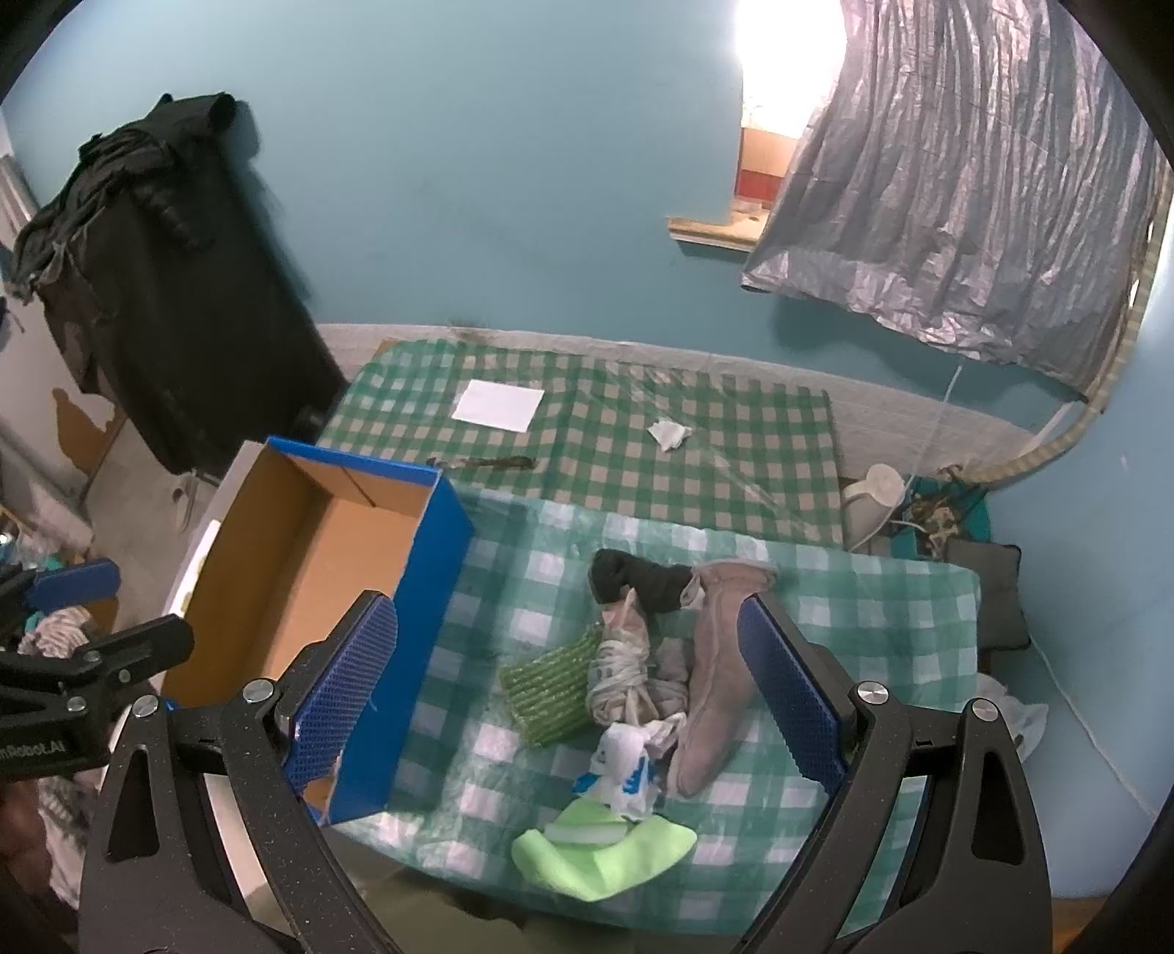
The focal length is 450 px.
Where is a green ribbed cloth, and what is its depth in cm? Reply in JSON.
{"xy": [555, 686], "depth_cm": 35.5}
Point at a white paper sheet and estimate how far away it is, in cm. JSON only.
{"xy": [499, 404], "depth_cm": 99.0}
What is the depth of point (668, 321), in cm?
90.0
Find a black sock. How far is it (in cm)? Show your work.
Location: (634, 577)
Edge pixels: (587, 572), (683, 594)
Size in pixels = sqrt((683 - 587)^2 + (594 - 572)^2) = 98 px
Actual size ≈ 8.6 cm
Distance from the camera = focal length * actual size / size in pixels = 450 * 8.6 / 98 = 39.5 cm
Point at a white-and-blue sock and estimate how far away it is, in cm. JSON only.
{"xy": [624, 764], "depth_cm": 26.7}
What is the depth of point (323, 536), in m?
0.462
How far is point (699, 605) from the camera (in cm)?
39.8
